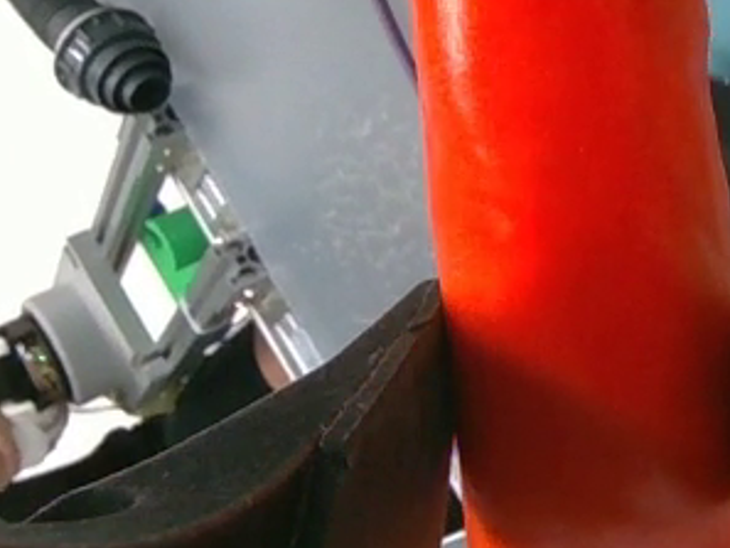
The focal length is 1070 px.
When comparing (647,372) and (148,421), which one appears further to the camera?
(148,421)

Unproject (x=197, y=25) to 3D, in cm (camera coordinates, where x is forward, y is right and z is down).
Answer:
(71.7, -10.3, -15.9)

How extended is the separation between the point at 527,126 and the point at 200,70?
65.3 cm

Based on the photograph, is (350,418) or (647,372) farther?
(647,372)

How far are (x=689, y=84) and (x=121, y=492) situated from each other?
0.227ft

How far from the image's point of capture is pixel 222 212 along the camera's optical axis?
2.699 ft

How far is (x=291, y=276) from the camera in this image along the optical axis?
2.507ft

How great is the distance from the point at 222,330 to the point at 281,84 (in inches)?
14.17

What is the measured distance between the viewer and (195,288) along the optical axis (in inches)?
34.46

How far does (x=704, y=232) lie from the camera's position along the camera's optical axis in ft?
0.388

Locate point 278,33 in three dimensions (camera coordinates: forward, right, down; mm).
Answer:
(628, -47, -137)

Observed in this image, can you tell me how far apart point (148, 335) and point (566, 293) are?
3.070 feet

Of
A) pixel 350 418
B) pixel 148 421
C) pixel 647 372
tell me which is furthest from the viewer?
pixel 148 421

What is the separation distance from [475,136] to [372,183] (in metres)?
0.496

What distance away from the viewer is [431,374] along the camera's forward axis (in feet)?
0.398

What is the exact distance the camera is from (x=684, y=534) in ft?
0.416

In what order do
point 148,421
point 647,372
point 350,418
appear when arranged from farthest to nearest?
point 148,421
point 647,372
point 350,418

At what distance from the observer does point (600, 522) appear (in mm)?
125

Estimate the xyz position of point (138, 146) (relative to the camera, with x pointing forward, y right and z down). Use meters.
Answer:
(0.857, -0.161, -0.097)

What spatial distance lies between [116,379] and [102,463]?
123mm

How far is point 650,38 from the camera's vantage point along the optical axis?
10.9cm

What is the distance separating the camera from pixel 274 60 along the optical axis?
2.124 ft
